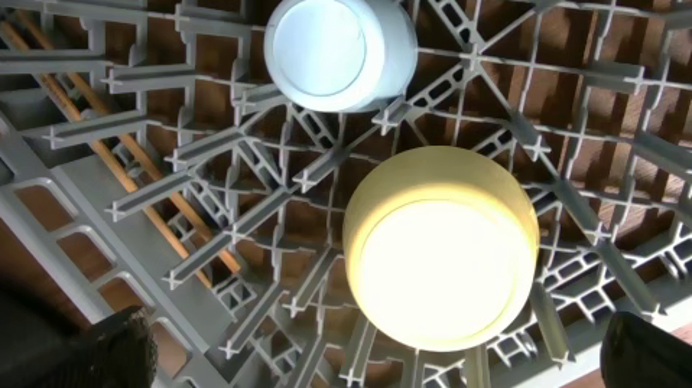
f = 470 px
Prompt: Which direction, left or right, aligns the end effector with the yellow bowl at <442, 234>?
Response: Easy: right.

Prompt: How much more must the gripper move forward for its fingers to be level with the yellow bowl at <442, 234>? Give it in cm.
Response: 13.1 cm from the fingertips.

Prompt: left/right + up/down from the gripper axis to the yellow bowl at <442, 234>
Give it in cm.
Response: The gripper should go 3.3 cm to the right and 6.2 cm down.

